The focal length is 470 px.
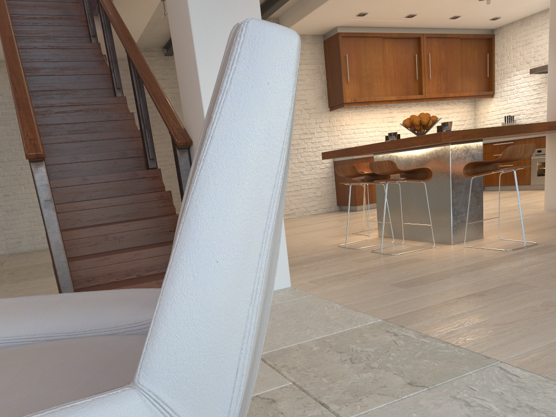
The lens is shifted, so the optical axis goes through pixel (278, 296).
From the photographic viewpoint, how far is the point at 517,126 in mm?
3692

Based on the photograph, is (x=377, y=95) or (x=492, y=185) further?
(x=492, y=185)

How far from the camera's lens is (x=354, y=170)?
4250 millimetres

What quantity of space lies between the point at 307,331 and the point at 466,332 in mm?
732

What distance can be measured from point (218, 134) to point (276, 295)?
246cm

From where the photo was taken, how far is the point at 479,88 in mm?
8702

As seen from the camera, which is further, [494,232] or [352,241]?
[352,241]

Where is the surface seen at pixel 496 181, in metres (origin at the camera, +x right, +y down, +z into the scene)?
(3.90, -2.07, 8.47)

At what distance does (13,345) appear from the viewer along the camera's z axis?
4.04ft

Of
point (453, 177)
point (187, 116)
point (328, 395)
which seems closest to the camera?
point (328, 395)

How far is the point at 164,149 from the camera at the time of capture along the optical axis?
3602mm

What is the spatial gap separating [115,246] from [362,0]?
16.3 ft

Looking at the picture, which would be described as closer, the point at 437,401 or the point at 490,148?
the point at 437,401

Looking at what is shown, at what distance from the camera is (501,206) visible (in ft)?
20.8

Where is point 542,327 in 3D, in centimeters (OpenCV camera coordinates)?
(114, 13, 204)

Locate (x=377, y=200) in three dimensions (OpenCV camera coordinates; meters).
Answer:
(1.02, -0.99, 4.86)

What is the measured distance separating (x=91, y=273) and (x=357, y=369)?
85.9 inches

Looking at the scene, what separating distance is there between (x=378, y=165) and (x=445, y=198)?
661 mm

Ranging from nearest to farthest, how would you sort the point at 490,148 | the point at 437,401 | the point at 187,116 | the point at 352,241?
the point at 437,401 < the point at 187,116 < the point at 352,241 < the point at 490,148

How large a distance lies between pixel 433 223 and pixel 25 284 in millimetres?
3910

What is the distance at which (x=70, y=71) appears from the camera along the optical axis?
493 centimetres

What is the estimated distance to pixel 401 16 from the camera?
23.3 ft

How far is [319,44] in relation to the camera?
300 inches
